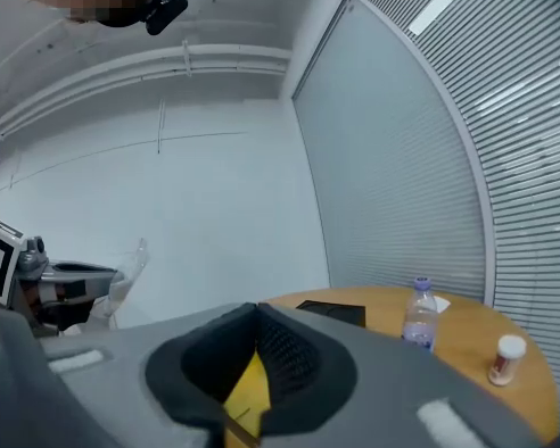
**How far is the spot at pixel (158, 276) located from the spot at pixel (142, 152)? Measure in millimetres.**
About 1238 mm, straight-line.

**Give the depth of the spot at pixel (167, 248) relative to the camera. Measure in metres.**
That's 1.300 m.

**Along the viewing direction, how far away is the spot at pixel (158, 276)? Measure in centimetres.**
Close to 123.9 cm.

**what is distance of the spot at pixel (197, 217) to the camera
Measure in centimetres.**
141.5 cm, roughly.

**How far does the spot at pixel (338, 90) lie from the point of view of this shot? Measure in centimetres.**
The spot at pixel (338, 90) sits about 97.9 cm away.

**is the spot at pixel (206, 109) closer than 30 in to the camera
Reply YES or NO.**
NO.

